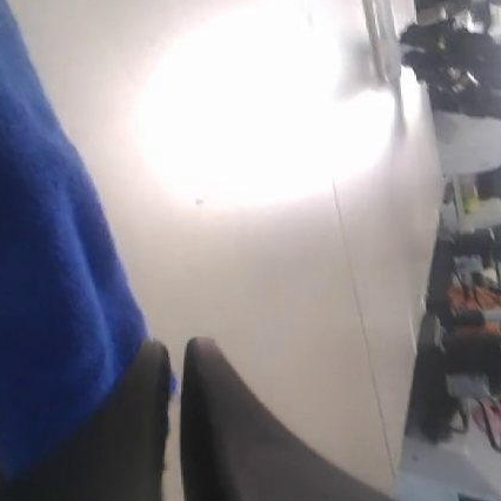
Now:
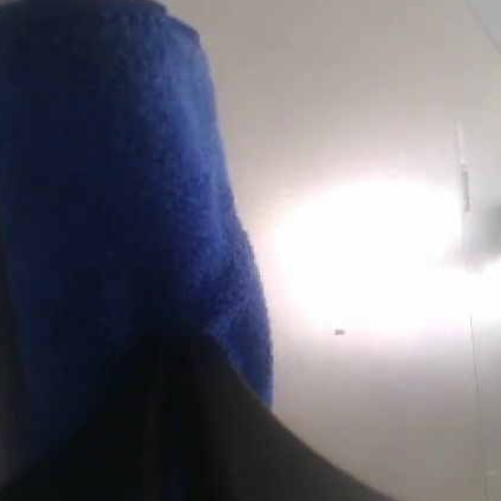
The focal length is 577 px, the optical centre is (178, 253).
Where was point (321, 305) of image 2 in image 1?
[180, 180]
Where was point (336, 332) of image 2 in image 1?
[197, 201]
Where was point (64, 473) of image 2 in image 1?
on the gripper
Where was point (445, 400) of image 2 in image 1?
[312, 236]
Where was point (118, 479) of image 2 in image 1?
on the gripper
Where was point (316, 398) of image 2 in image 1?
[187, 259]
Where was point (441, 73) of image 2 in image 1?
out of view
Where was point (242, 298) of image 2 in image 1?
[75, 199]
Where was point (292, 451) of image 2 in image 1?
on the gripper
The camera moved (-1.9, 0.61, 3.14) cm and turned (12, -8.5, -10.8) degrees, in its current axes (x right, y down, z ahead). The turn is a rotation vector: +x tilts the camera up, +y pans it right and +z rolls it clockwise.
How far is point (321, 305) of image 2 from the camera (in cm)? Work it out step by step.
Same point in image 1: (180, 180)
Lens distortion: small
Corrected for the turn = (180, 180) rotated by (-12, 8.5, 10.8) degrees = (268, 311)
Disparity in x = 268 - 321 = -53 px
Pixels from centre = 268 - 178 = 90 px
Depth = (focal length × move right - pixels from centre × move ahead) / disparity = (577 × (-1.9) - 90 × 3.14) / (-53) = (-1096.3 - 282.6) / (-53) = -1378.9 / (-53) = 26.0 cm
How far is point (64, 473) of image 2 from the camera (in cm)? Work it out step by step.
Same point in image 1: it moves with the camera, so can't triangulate
Estimated depth ≈ 6.7 cm
